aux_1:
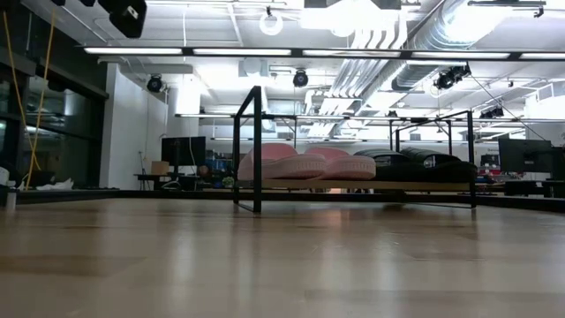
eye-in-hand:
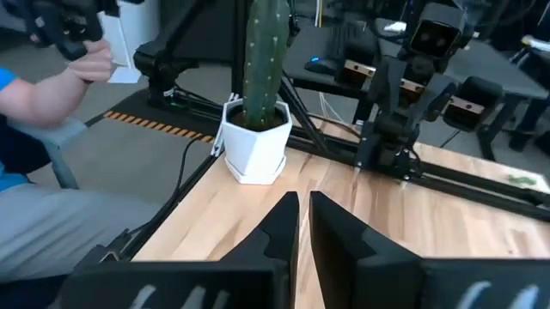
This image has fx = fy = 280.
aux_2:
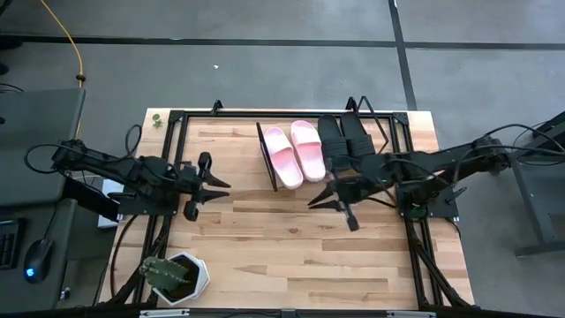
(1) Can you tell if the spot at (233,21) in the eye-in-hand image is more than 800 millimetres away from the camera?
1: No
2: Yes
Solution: 1: No
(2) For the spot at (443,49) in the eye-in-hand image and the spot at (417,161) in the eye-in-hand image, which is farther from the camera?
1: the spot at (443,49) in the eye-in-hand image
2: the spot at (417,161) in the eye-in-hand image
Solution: 2: the spot at (417,161) in the eye-in-hand image
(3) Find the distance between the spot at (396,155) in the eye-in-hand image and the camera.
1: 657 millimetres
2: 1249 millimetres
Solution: 1: 657 millimetres
